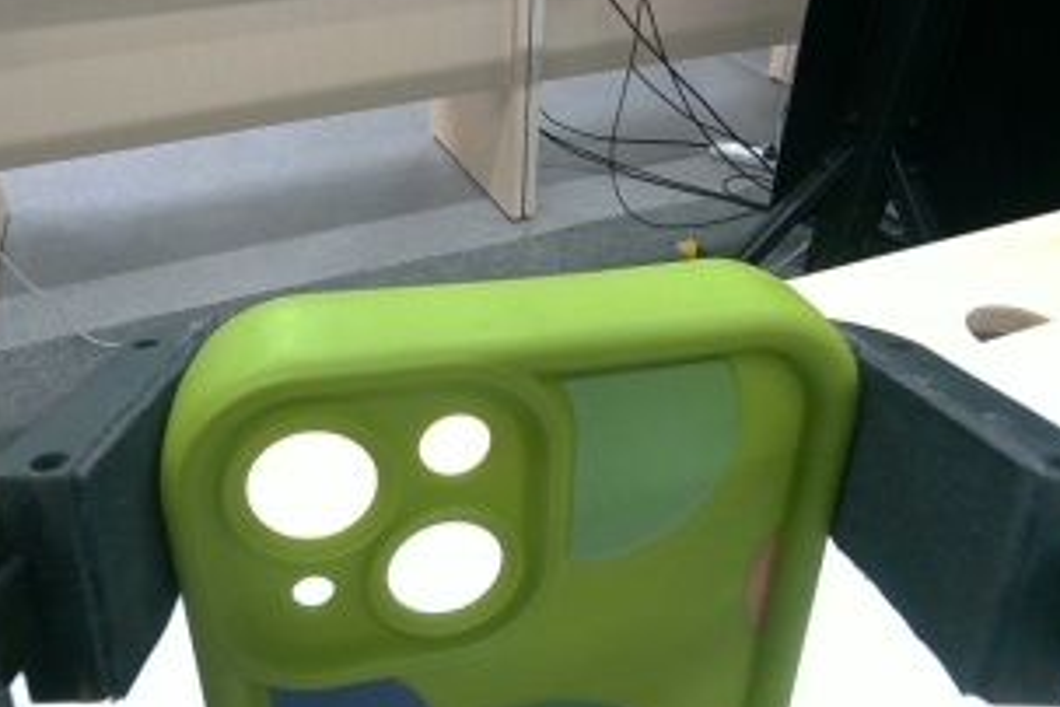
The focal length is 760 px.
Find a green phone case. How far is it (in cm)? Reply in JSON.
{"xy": [502, 481], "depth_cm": 8.7}
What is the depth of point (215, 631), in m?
0.09
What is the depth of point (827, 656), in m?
0.24
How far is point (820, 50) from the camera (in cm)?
125.1
